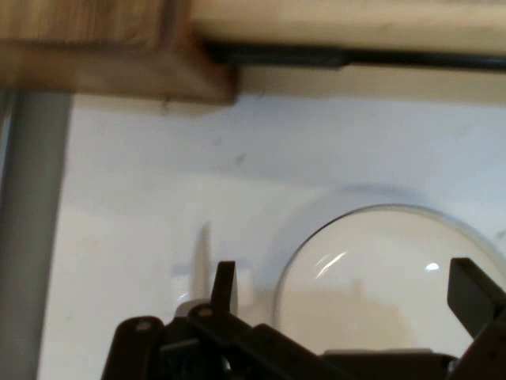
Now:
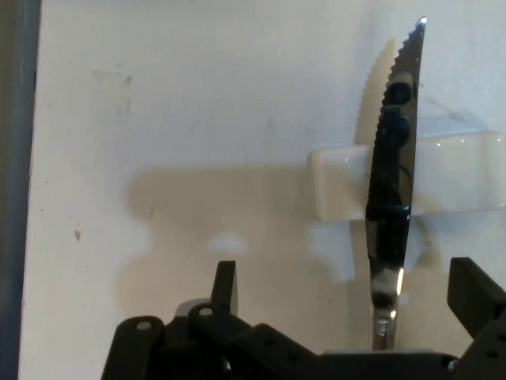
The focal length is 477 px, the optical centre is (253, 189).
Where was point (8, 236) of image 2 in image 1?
[23, 329]
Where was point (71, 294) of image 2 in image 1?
[50, 360]
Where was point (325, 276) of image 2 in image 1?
hidden
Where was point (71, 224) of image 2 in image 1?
[53, 323]
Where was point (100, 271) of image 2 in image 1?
[65, 348]
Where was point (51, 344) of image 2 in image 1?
out of view
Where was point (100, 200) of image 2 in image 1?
[68, 310]
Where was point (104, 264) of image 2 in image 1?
[67, 344]
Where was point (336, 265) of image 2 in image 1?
hidden
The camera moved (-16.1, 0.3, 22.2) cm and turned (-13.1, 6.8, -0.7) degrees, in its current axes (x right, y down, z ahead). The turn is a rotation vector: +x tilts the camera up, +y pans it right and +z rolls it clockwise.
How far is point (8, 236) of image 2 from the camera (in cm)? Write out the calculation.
Same point in image 1: (23, 329)
Lens distortion: small
Without the rotation = (23, 329) rotated by (13.1, -6.8, 0.7) degrees = (-41, 218)
Disparity in x = -41 - 8 = -49 px
Pixels from centre = -41 - 253 = -294 px
Depth = (focal length * move right - pixels from centre * move ahead) / disparity = (477 * (-16.1) - (-294) * 22.2) / (-49) = (-7679.7 - (-6526.8)) / (-49) = -1152.9 / (-49) = 23.5 cm
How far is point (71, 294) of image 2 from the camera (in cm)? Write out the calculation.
Same point in image 1: (50, 360)
Lens distortion: small
Without the rotation = (50, 360) rotated by (13.1, -6.8, 0.7) degrees = (-9, 248)
Disparity in x = -9 - 71 = -80 px
Pixels from centre = -9 - 253 = -262 px
Depth = (focal length * move right - pixels from centre * move ahead) / disparity = (477 * (-16.1) - (-262) * 22.2) / (-80) = (-7679.7 - (-5816.4)) / (-80) = -1863.3 / (-80) = 23.3 cm
